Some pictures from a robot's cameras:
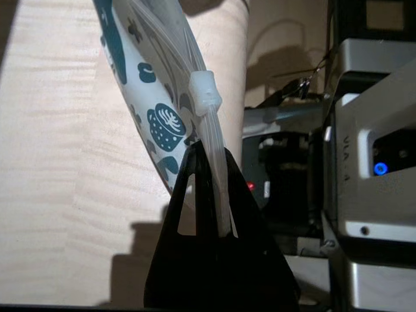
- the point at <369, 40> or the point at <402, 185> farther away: the point at <369, 40>
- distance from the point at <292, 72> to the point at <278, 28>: 19 centimetres
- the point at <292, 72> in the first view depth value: 111 centimetres
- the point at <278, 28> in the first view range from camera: 113 centimetres
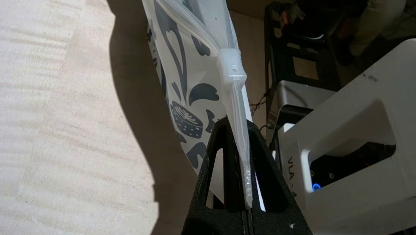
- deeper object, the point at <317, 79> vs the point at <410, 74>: the point at <317, 79>
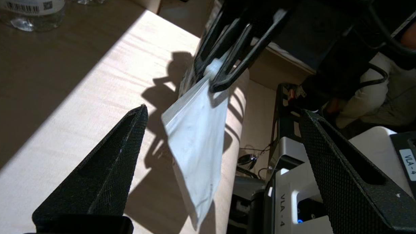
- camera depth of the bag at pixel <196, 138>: 12 centimetres
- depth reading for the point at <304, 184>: 40 centimetres
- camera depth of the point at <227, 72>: 13 centimetres
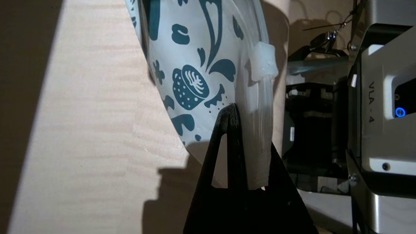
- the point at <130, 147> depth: 20 centimetres
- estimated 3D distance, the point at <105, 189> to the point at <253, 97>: 16 centimetres
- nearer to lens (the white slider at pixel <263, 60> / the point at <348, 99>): the white slider at pixel <263, 60>
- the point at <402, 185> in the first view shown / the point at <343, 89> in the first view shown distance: 19 centimetres
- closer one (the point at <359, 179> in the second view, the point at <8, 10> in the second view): the point at <8, 10> in the second view
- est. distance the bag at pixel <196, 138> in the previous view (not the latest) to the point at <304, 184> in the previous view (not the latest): 35 centimetres
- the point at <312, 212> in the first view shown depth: 51 centimetres
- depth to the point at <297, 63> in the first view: 112 centimetres
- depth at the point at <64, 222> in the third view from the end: 16 centimetres
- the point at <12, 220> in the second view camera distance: 15 centimetres
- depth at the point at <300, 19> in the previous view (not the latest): 15 centimetres
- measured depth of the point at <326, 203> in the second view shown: 32 centimetres
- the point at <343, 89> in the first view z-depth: 43 centimetres
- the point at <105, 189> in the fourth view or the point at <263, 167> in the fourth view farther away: the point at <105, 189> in the fourth view
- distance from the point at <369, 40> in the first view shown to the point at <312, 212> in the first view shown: 28 centimetres
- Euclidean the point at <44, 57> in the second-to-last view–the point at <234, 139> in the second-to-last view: 24 centimetres
